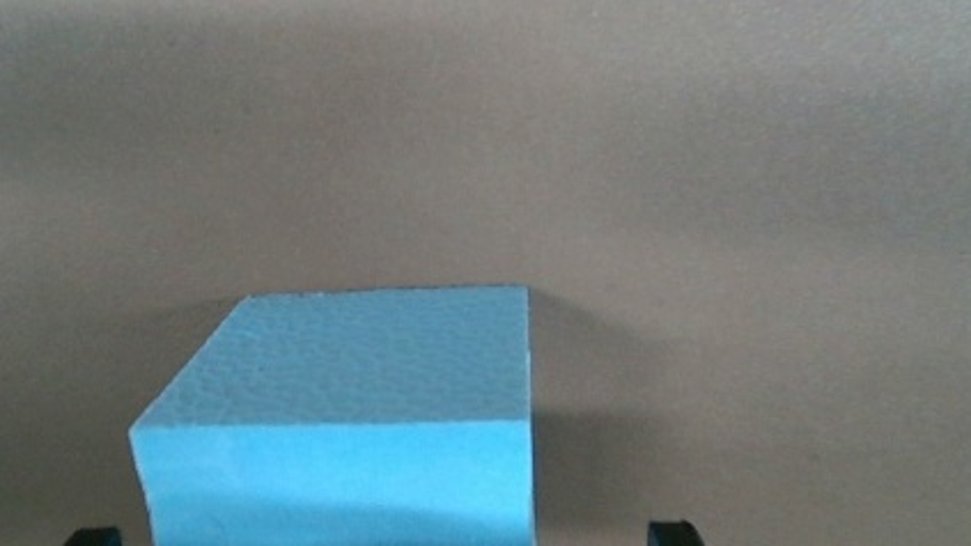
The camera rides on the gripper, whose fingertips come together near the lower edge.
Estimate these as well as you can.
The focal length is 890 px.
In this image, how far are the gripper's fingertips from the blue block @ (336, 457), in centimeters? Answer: 4.6
